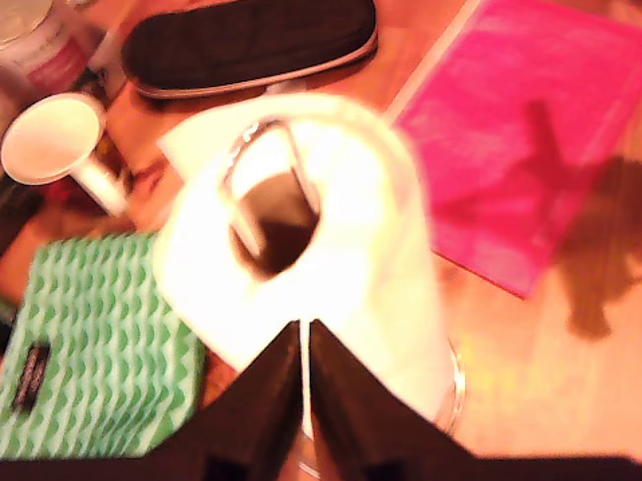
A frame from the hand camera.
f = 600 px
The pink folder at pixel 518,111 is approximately 17.0 cm in width.
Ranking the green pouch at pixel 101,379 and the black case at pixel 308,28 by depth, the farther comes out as the black case.
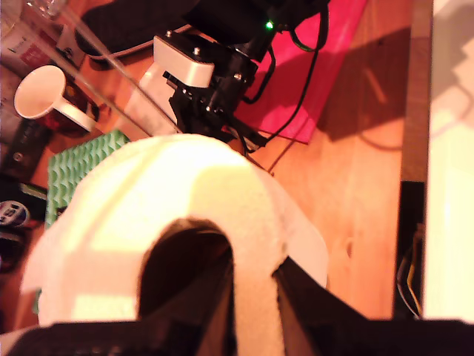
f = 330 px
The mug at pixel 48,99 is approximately 7.2 cm in width.
